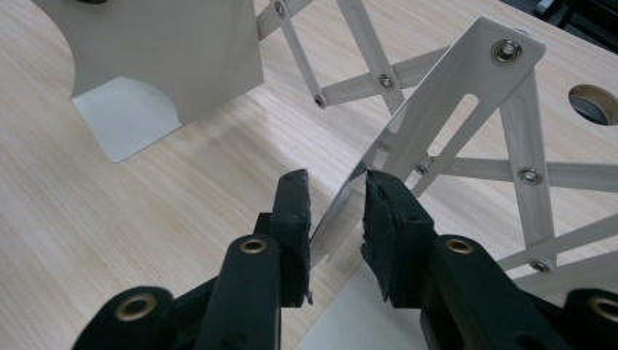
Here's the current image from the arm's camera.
Check whether the distance from the camera to the spot at (451,169) exceeds 30 centimetres. Answer yes or no.
=> no
Check whether the distance from the camera to the spot at (102,232) exceeds 14 centimetres. Answer yes or no.
=> yes
Check whether the distance from the camera to the spot at (168,172) exceeds 10 centimetres. Answer yes or no.
=> yes
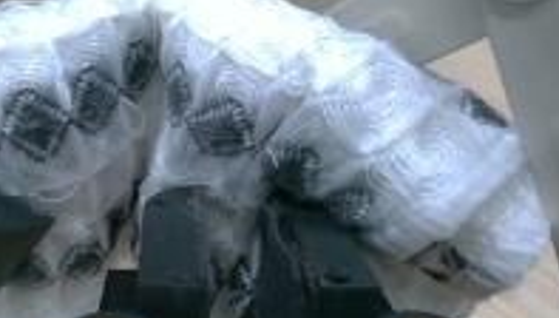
Check whether the distance from the camera to the spot at (72,217) exceeds 7.7 centimetres. Answer yes or no.
=> yes
Check whether the distance from the camera to the spot at (157,259) exceeds 10 centimetres. Answer yes or no.
=> no
Check whether the distance from the camera to the spot at (43,237) exceeds 6 centimetres. Answer yes or no.
=> yes
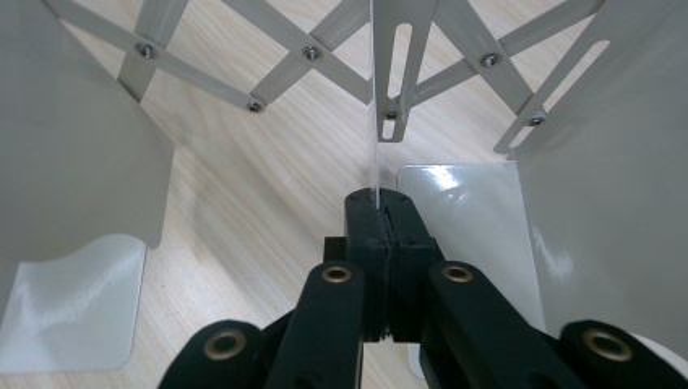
Check whether the distance from the camera to the spot at (240,352) exceeds 9 centimetres. Answer yes or no.
=> no
Check whether the distance from the camera to the spot at (416,295) exceeds 10 centimetres. Answer yes or no.
=> no
Check whether the distance from the camera to the spot at (309,260) exceeds 10 centimetres. Answer yes or no.
=> yes
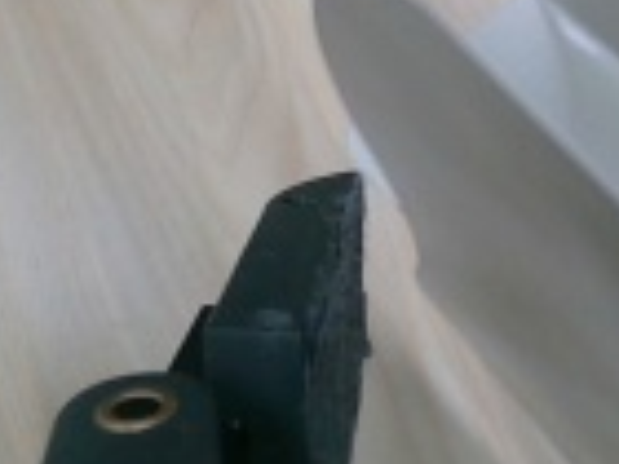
Check whether the distance from the camera to the spot at (581,72) exceeds 40 centimetres. Answer yes or no.
=> no
Check whether the distance from the camera to the spot at (537,19) exceeds 70 centimetres. Answer yes or no.
=> no
Check whether the distance from the camera to the spot at (497,28) exceeds 70 centimetres. Answer yes or no.
=> no
